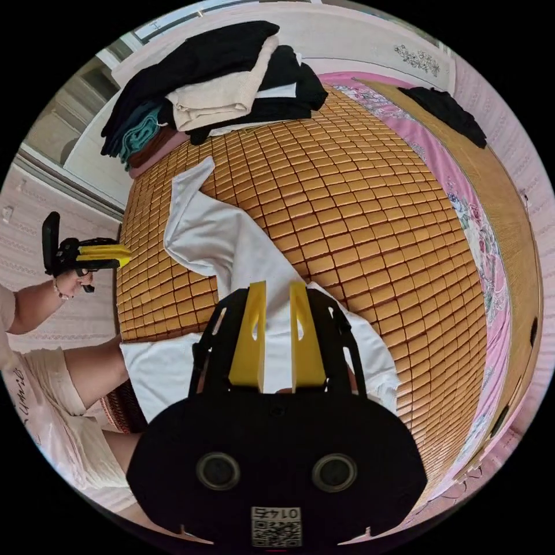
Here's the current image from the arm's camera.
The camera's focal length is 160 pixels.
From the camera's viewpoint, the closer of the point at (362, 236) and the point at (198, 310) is the point at (362, 236).
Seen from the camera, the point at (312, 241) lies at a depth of 22.4 centimeters.
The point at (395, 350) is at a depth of 18.0 centimeters.
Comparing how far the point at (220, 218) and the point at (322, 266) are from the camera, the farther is the point at (220, 218).
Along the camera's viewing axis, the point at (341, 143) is 24.2 centimeters out.
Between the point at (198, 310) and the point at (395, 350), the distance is 30.3 centimeters.
